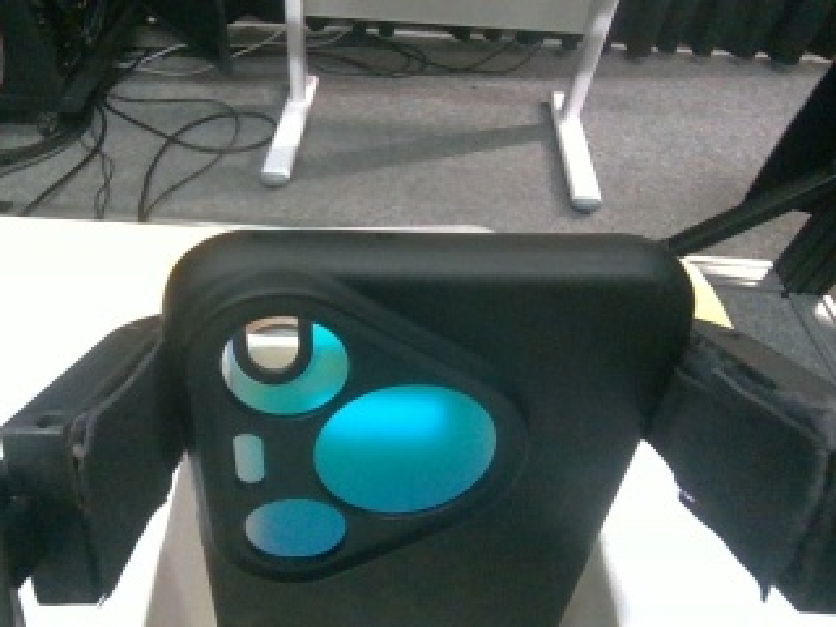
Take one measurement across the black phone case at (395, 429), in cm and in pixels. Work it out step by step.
Actual size ~ 7.1 cm
Edge pixels: (181, 429), (641, 429)
Apparent size = 641 - 181 = 460 px
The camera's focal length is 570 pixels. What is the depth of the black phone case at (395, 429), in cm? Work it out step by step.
Distance = focal length * actual size / apparent size = 570 * 7.1 / 460 = 8.8 cm
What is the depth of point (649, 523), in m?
0.226
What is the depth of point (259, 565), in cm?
9.5
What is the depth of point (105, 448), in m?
0.069
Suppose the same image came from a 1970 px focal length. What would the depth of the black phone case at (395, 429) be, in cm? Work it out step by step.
Distance = focal length * actual size / apparent size = 1970 * 7.1 / 460 = 30.4 cm
